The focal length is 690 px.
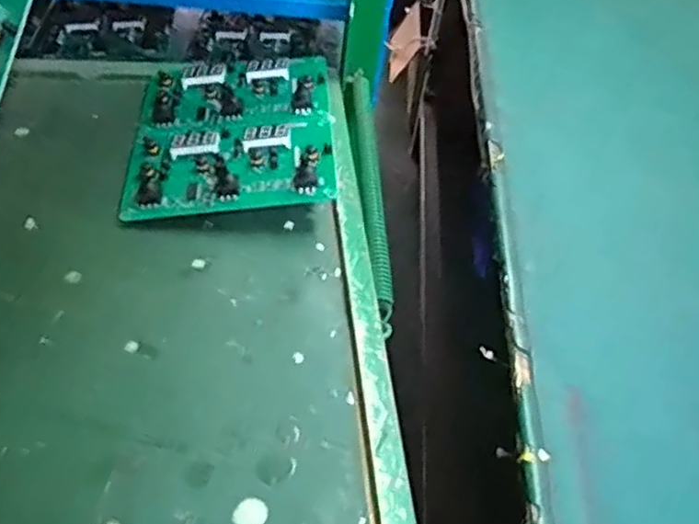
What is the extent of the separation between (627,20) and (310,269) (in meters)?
0.870

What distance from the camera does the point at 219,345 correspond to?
460 mm

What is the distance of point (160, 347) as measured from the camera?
1.488 feet

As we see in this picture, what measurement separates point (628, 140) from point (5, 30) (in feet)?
2.598

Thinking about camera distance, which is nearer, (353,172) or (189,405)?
(189,405)

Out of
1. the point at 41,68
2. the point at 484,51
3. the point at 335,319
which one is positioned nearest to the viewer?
the point at 335,319

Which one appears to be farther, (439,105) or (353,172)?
(439,105)

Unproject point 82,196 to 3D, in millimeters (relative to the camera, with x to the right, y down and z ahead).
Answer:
(-211, -52, 541)

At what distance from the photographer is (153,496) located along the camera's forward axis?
0.387 m

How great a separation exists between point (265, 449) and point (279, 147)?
9.84 inches

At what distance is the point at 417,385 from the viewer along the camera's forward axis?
1231 mm

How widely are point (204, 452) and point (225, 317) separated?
0.099 m

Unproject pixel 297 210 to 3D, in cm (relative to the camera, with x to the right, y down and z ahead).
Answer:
(-4.2, -4.1, 55.0)

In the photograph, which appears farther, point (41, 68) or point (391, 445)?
point (41, 68)

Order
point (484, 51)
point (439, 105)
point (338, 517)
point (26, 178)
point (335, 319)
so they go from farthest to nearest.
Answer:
point (439, 105), point (484, 51), point (26, 178), point (335, 319), point (338, 517)

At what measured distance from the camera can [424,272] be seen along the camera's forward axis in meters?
1.359

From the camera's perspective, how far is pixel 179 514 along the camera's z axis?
38.2 cm

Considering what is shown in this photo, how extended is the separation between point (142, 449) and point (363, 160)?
0.312 meters

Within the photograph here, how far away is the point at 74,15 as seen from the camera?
898 millimetres

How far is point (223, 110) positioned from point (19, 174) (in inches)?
6.81

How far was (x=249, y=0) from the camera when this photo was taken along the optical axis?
29.57 inches

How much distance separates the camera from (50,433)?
0.409 m

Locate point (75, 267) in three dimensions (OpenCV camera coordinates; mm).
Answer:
(-197, 3, 494)
